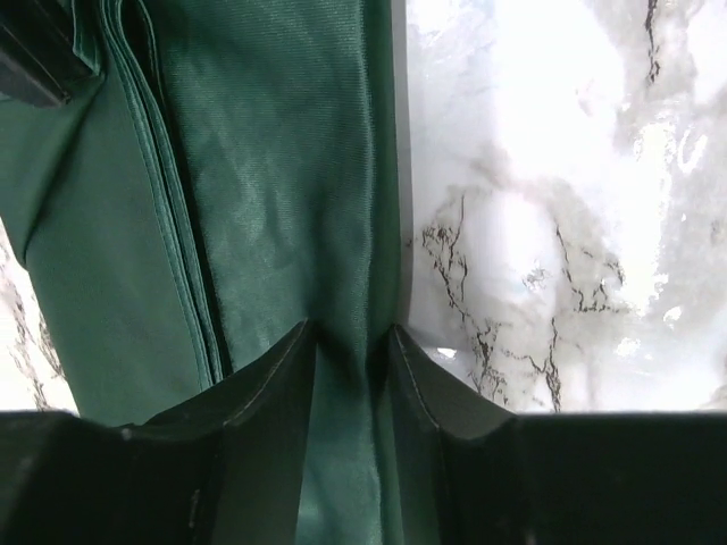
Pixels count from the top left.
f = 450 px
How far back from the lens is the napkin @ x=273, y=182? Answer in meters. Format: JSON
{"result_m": 0.144}
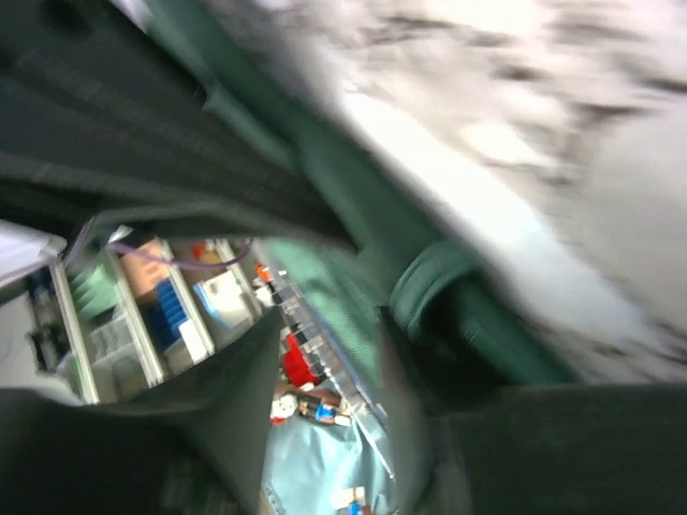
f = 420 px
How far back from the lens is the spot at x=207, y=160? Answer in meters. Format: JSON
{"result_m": 0.098}
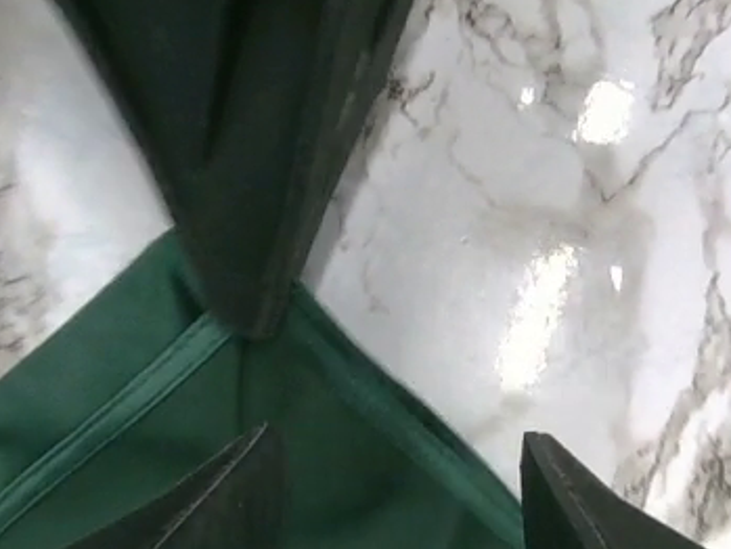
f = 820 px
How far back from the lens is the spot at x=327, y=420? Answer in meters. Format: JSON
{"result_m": 0.214}
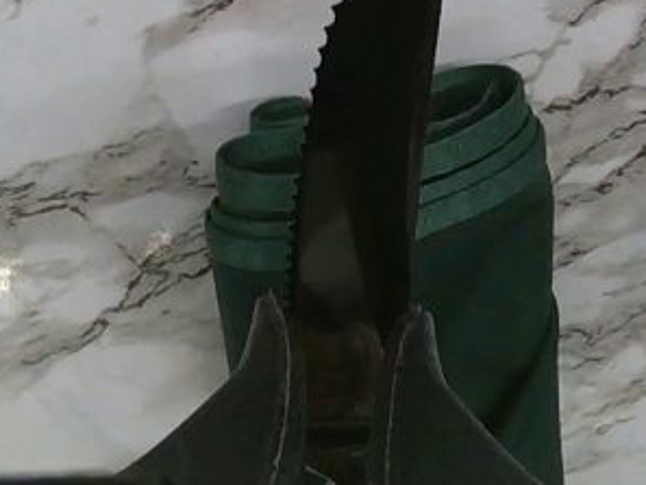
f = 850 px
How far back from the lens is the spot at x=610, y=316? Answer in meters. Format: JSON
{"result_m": 0.239}
